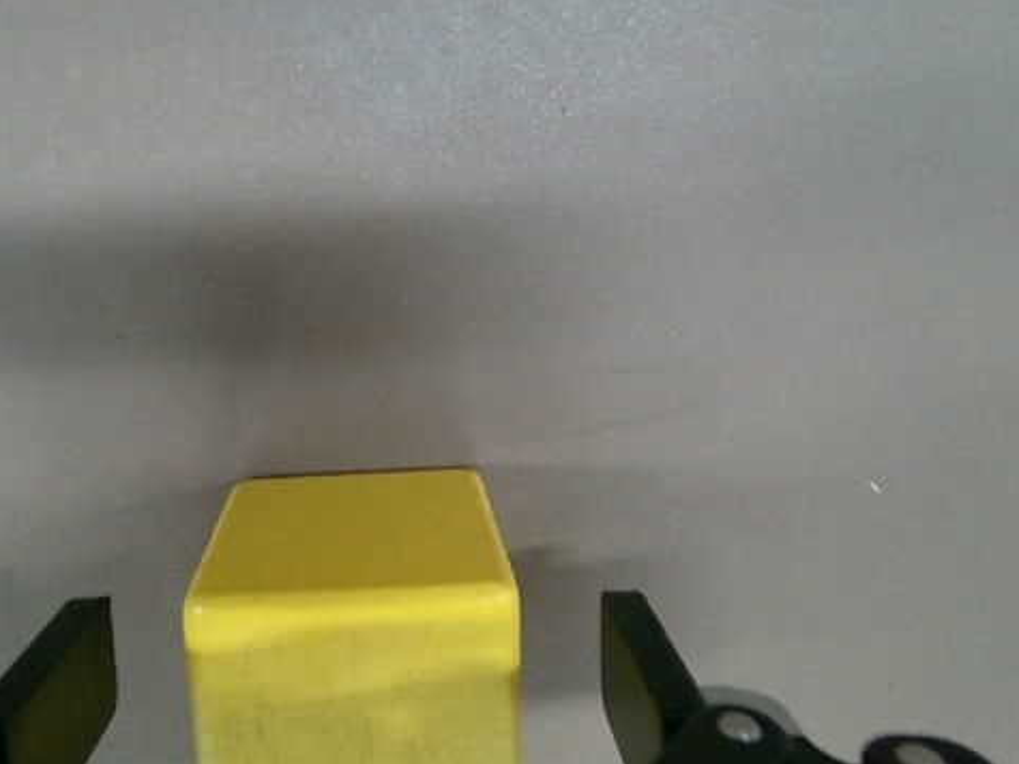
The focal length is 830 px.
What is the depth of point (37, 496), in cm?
16.3
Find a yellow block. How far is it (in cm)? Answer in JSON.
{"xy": [352, 625], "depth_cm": 12.0}
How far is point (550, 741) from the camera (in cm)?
17.6
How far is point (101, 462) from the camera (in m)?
0.162
